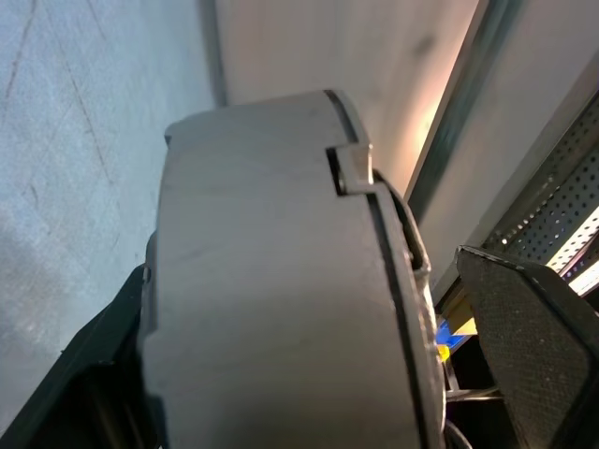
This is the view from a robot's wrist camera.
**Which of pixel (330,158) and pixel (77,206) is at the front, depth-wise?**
pixel (330,158)

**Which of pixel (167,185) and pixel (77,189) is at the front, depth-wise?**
pixel (167,185)

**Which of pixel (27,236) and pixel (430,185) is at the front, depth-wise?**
pixel (27,236)

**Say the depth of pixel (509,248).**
approx. 787mm

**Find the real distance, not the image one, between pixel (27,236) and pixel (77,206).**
approx. 38mm

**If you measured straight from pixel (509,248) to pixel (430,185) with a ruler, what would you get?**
approx. 216mm

